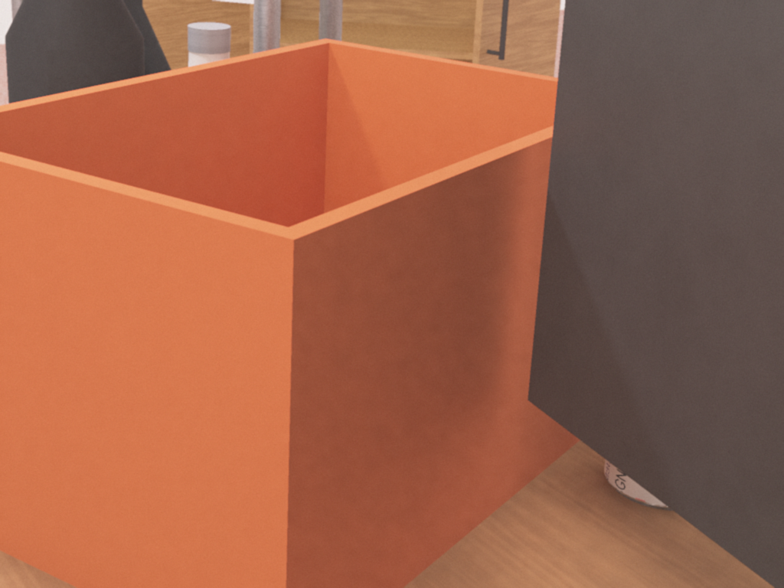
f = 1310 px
Operator: Compare the surface at (43, 231) with the surface at (521, 432): which one is closer to the camera?
1. the surface at (43, 231) 2. the surface at (521, 432)
Robot: 1.
Operator: Taking 100 cm as the threshold, is the surface at (1, 401) beyond it from the camera?
1. Yes 2. No
Robot: 2.
Operator: What's the depth of the surface at (119, 152) in this frame?
1. 512.4 cm 2. 147.5 cm 3. 79.1 cm 4. 274.9 cm
Robot: 3.
Operator: how far away is the surface at (614, 121) from the camera in this shot
1. 35.2 cm 2. 62.5 cm
Robot: 2.
